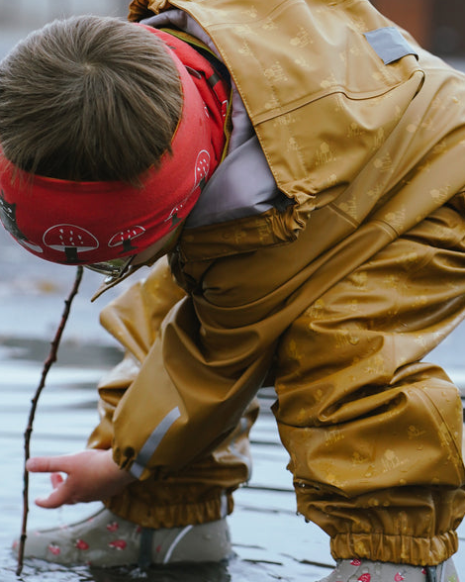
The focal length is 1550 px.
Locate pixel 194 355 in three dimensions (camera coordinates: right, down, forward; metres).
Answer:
(-0.05, 0.08, 2.03)

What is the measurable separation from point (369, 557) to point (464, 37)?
23.5 metres

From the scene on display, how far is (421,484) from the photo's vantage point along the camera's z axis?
193 cm

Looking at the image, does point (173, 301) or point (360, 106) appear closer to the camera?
point (360, 106)

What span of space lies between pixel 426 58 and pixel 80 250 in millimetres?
650

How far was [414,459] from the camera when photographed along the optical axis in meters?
1.91

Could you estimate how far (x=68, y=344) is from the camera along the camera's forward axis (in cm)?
370

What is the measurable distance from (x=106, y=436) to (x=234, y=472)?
196 mm

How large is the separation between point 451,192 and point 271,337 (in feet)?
1.02

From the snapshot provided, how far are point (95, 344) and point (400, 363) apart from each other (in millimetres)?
1898

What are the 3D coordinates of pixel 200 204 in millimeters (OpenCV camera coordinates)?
(-38, -103, 1851)

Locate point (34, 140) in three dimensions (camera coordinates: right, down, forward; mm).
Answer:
(-216, -165, 1695)

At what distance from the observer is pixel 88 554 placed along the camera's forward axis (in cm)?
227

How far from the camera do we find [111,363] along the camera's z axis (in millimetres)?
3484

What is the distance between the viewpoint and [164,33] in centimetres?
189

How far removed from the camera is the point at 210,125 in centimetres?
183

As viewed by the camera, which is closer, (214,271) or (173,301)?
(214,271)

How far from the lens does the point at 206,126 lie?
71.4 inches

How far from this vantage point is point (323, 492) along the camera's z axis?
77.4 inches

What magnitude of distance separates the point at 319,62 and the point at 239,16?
0.42 feet
